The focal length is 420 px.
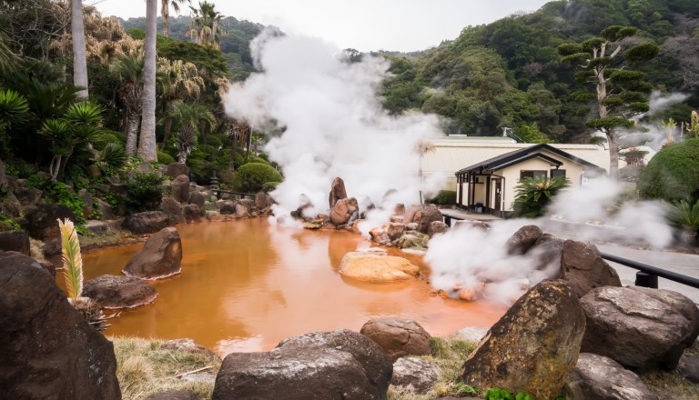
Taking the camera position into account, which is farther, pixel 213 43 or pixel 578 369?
pixel 213 43

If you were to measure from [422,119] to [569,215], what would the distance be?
25.3 m

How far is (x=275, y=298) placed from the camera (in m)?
8.21

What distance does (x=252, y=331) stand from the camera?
650 cm

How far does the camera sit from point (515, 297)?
25.8 ft

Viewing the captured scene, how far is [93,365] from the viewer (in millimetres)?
2514

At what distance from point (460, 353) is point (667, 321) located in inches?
82.0

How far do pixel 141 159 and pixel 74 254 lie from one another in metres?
16.3

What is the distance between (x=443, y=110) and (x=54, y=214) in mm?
40429

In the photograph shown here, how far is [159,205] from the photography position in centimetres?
1656

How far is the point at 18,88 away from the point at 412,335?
13580mm

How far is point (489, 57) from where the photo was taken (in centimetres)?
5128

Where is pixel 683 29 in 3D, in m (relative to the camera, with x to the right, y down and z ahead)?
(37.03, -18.89, 46.78)

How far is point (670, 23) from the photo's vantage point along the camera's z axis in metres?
47.1

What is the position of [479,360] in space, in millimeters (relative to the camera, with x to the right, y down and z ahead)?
(1129, 1398, 3678)

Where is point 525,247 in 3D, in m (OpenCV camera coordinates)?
(3.61, 0.98, 8.66)

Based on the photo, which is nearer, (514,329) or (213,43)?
(514,329)

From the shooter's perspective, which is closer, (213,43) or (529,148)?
(529,148)

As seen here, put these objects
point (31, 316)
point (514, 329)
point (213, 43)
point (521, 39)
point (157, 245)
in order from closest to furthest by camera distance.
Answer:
1. point (31, 316)
2. point (514, 329)
3. point (157, 245)
4. point (213, 43)
5. point (521, 39)

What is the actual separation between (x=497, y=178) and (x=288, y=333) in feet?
56.8

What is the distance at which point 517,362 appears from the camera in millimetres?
3459

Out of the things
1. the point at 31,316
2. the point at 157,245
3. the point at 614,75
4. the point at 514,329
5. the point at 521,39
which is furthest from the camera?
the point at 521,39

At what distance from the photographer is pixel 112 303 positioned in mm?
7363
